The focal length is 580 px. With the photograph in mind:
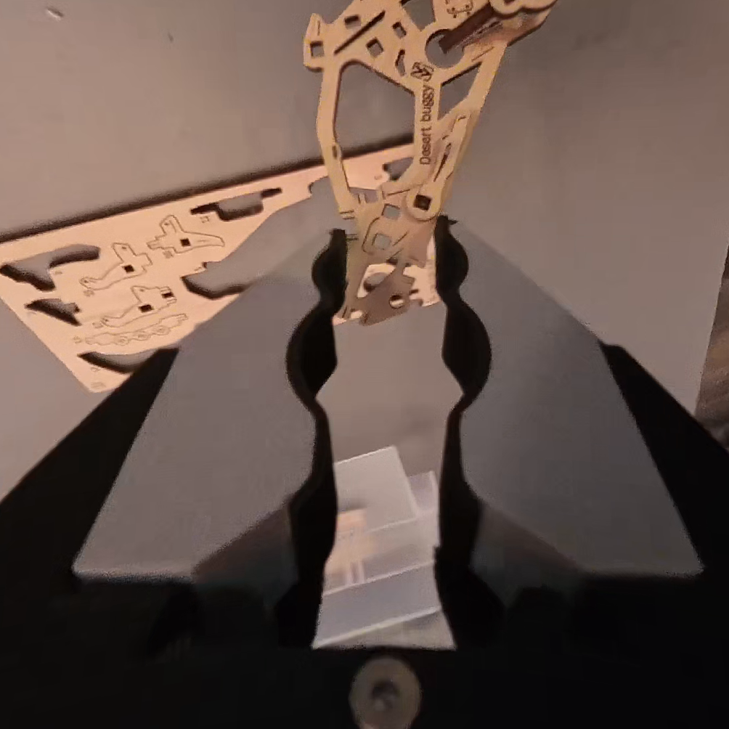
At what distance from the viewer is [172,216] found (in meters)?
0.206

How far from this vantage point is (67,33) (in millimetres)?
155

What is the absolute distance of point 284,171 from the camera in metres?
0.201

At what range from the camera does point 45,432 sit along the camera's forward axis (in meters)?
0.300

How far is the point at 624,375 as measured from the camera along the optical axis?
0.288ft

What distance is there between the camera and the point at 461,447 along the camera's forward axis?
0.257 ft

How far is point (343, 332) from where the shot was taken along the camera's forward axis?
28.4cm
